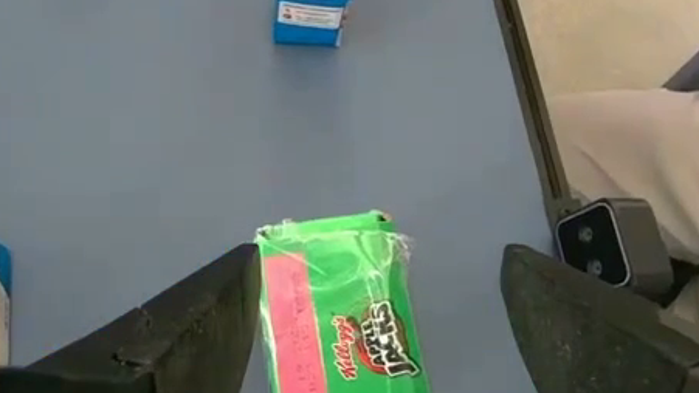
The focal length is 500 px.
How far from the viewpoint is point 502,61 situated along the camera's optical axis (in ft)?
1.10

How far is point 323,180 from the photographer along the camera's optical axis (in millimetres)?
281

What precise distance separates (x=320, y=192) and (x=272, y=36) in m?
0.11

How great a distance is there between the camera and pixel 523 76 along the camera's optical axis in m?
0.33

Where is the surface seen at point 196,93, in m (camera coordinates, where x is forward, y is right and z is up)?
(0.284, -0.088, 0.059)

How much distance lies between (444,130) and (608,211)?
0.10m

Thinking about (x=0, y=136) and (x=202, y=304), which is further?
(x=0, y=136)

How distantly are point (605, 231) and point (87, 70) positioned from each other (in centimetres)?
29.0

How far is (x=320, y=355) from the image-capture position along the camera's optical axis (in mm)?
131

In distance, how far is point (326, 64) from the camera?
0.31m

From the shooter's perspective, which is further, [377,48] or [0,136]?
[377,48]

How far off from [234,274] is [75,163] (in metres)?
0.21

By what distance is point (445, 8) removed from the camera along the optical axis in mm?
344

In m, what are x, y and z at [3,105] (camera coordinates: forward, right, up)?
(0.260, -0.185, 0.048)

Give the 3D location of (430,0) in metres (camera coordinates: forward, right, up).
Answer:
(0.343, 0.056, 0.136)

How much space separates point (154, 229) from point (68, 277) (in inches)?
1.74

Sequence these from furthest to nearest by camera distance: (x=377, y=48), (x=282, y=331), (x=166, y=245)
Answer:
(x=377, y=48)
(x=166, y=245)
(x=282, y=331)

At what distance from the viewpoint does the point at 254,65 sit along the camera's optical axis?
0.978ft

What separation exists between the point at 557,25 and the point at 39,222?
1.39 m

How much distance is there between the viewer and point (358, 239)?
0.463 ft

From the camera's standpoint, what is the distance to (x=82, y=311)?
0.23m

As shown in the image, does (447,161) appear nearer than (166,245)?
No

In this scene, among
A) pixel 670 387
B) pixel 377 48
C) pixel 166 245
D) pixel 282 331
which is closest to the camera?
pixel 670 387
